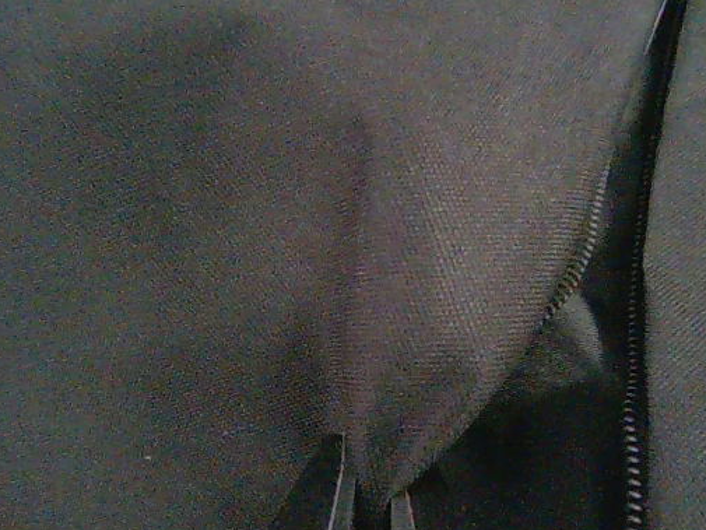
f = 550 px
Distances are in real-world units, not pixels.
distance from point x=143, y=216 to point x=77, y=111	48mm.
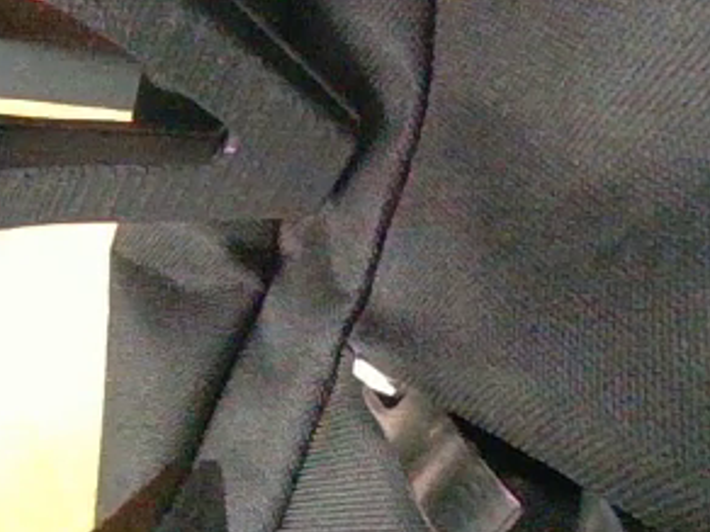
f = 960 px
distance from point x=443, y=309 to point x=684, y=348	32mm.
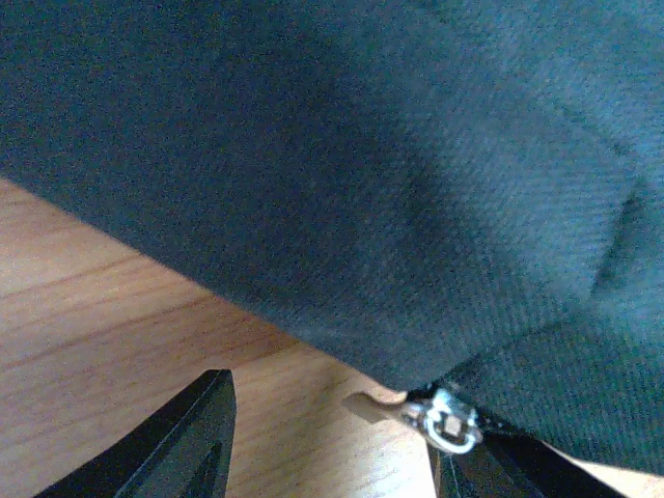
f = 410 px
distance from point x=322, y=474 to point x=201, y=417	45mm.
